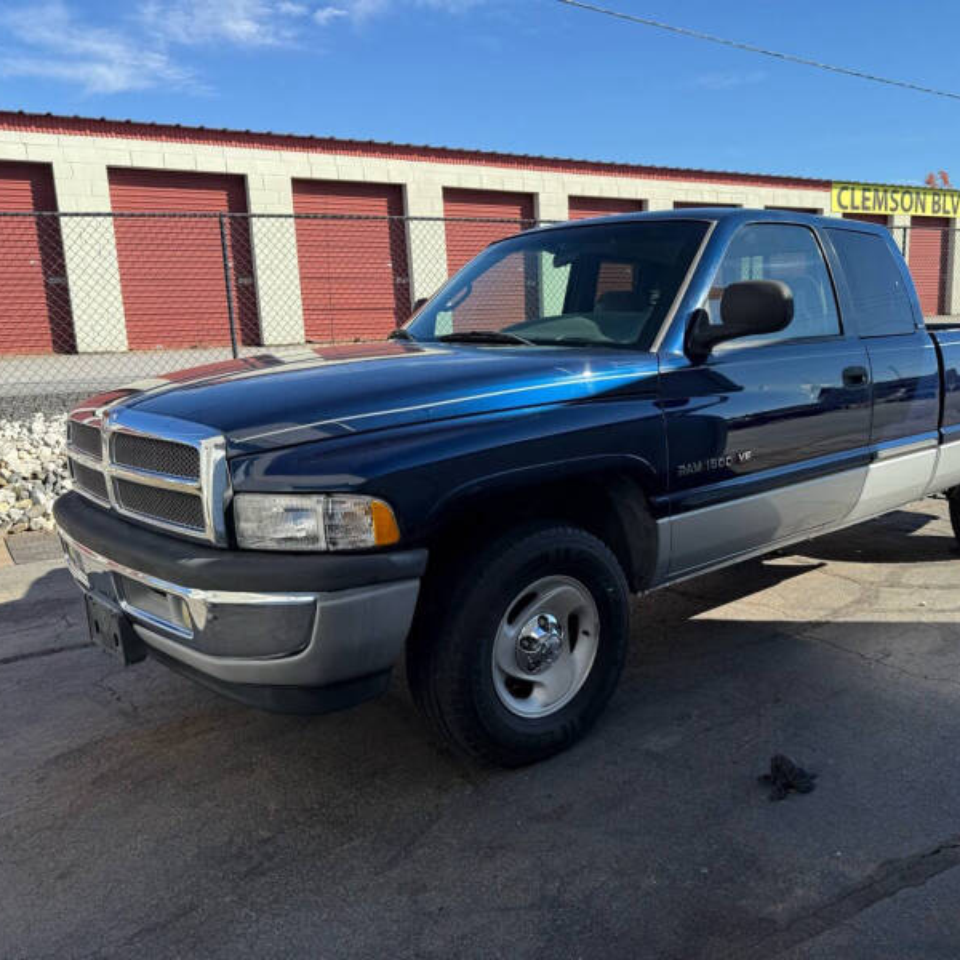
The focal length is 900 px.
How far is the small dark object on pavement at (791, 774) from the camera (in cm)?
301.0
